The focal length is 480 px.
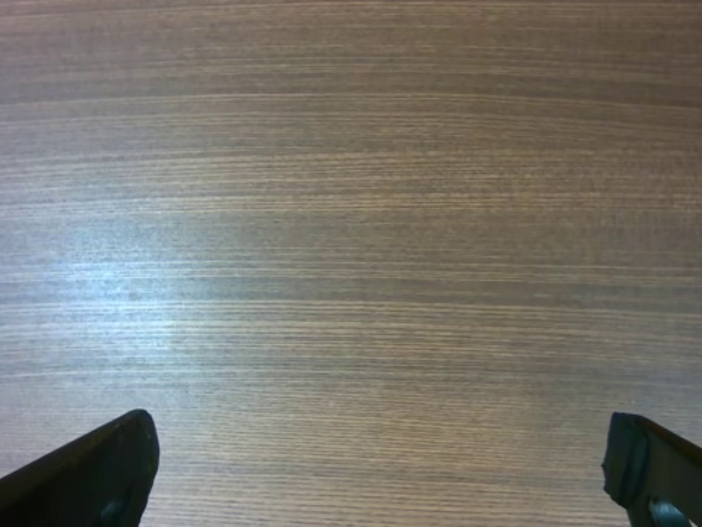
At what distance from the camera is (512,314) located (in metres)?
0.27

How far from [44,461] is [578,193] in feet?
0.92

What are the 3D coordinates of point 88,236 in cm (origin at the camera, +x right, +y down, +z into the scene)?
(-16.7, -1.7, 31.6)

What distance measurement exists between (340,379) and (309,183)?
12.1 centimetres

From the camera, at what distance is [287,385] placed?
0.928ft

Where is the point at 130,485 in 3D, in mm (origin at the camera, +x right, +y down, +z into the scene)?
(-40, 40, 89)

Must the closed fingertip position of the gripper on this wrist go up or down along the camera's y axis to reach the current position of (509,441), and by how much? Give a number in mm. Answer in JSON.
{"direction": "down", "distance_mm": 65}

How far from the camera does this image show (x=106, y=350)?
11.92 inches

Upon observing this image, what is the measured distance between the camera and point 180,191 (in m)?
0.31

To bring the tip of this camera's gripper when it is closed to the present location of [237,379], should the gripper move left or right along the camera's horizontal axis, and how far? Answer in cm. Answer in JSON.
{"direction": "left", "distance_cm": 7.4}

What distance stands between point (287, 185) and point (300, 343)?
9.8 cm

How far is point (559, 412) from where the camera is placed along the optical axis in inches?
10.15

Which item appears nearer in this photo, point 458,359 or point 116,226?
point 458,359

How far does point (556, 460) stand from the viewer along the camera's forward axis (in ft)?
0.83

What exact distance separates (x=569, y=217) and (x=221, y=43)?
25.3 cm

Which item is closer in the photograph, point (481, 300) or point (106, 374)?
point (481, 300)

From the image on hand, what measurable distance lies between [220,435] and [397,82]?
0.24 m

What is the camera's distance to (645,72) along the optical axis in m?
0.28

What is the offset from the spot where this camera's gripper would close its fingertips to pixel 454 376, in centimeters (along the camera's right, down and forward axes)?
(5.2, 3.1, 17.5)

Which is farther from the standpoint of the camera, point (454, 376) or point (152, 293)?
point (152, 293)

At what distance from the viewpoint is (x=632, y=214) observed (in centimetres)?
26.8

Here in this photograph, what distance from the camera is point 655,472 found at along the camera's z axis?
0.08m

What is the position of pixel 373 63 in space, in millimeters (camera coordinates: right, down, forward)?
(15, -129, 306)

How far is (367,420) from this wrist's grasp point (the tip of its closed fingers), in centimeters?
18.7

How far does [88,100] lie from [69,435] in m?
0.22
